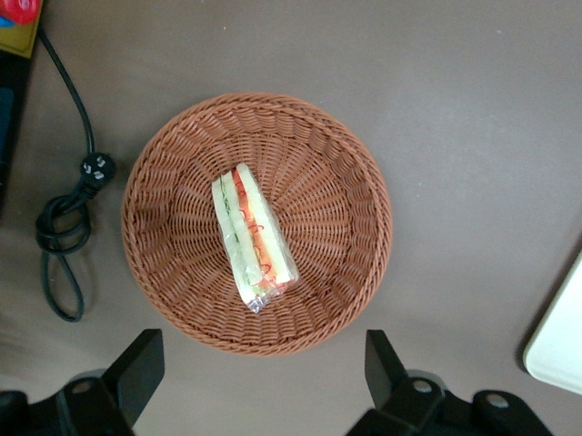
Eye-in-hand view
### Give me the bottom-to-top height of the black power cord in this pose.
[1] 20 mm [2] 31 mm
[2] 31 mm

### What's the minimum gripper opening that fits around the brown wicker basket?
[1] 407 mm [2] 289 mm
[2] 289 mm

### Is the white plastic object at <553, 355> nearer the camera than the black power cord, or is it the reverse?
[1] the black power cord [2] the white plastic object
[1] the black power cord

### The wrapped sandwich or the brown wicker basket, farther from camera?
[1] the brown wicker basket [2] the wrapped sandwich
[1] the brown wicker basket

